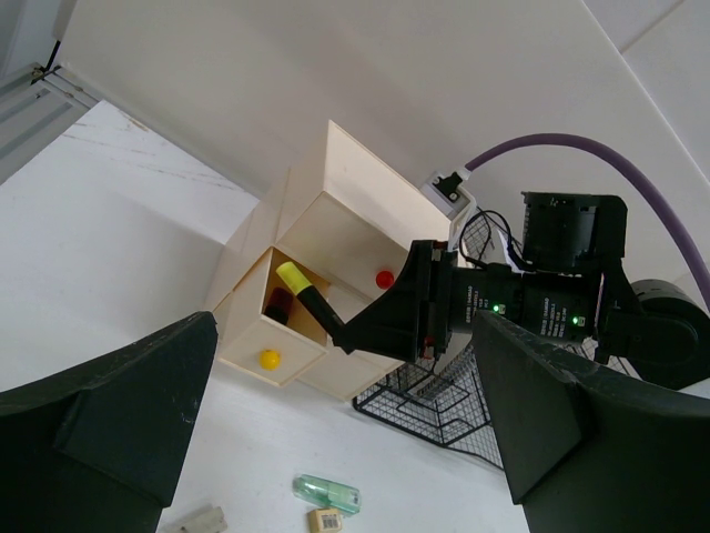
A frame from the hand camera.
Need the left-right offset of the yellow knob located at (270, 360) wrt the fingertips. In m, please. Answer: 0.072 left
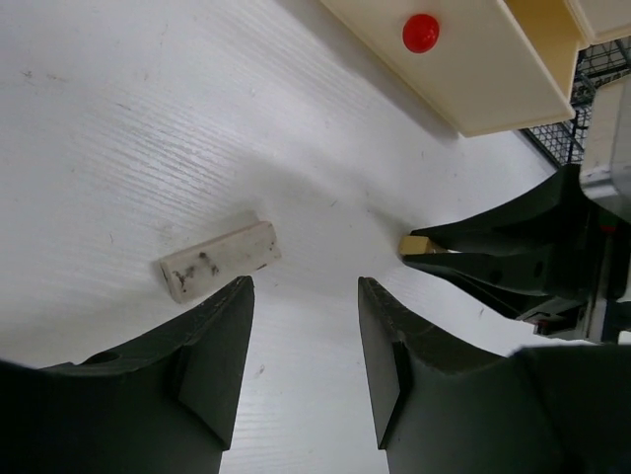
Need the left-right offset of the small red knob wrt the fingertips. In m, please. Answer: 0.060 right
